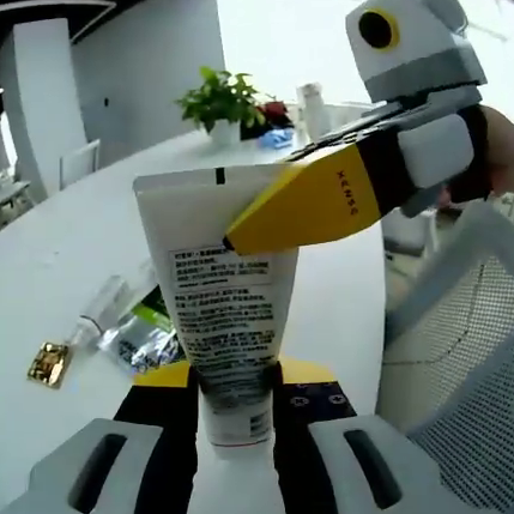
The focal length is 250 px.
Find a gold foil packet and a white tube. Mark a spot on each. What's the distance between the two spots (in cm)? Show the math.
Gold foil packet: at (50, 362), depth ≈ 24.0 cm
White tube: at (227, 298), depth ≈ 8.3 cm
Gap in the image plane ≈ 24.9 cm
Depth gap = 24.0 - 8.3 = 15.7 cm
Distance = √(gap in the image plane² + depth gap²) = √(24.9² + 15.7²) = 29.4 cm
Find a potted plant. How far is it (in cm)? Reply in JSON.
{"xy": [221, 102], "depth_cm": 88.5}
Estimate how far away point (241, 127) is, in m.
1.086
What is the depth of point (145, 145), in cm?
272.7
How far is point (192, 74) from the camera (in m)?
2.054
